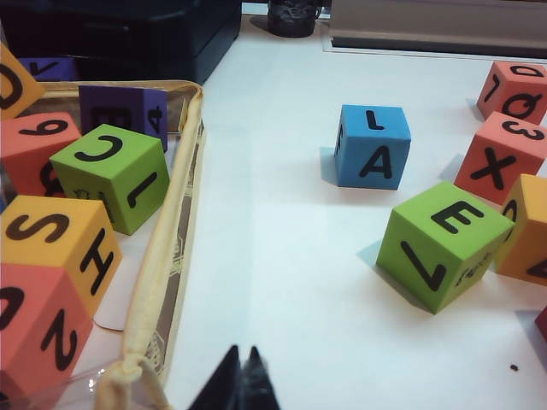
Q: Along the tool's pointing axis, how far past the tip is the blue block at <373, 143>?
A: approximately 21.8cm
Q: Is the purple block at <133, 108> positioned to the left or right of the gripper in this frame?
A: left
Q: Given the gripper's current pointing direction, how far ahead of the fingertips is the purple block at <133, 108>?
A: approximately 23.0cm
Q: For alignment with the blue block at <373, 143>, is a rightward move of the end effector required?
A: yes
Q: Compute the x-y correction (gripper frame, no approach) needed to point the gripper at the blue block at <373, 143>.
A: 7.7cm right; 2.2cm down
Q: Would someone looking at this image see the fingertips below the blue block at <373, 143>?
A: yes
